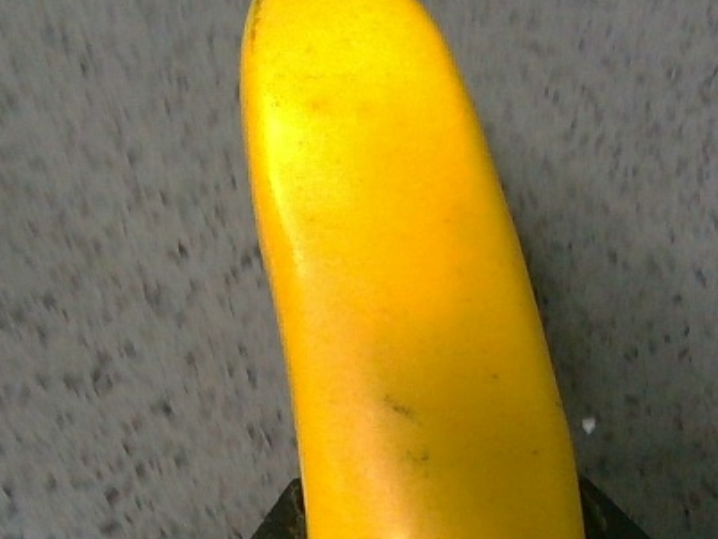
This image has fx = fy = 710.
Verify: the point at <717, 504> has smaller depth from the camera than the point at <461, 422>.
no
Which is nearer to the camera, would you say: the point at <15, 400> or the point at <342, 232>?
the point at <342, 232>
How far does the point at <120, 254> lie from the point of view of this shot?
about 13 cm
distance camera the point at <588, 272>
about 14 cm
